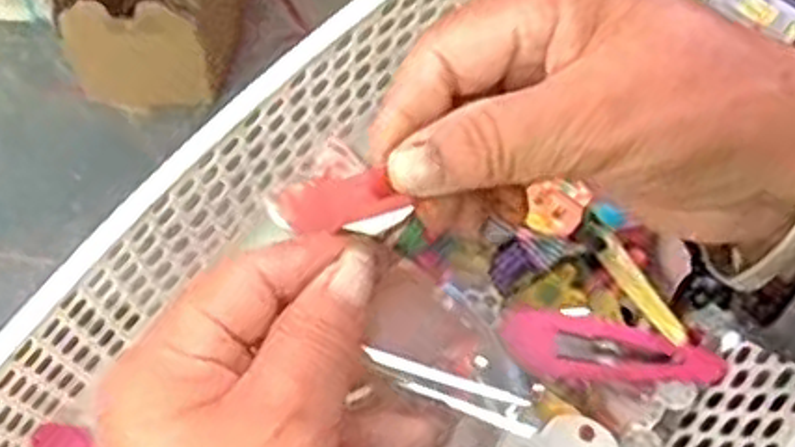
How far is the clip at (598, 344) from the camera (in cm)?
38.7
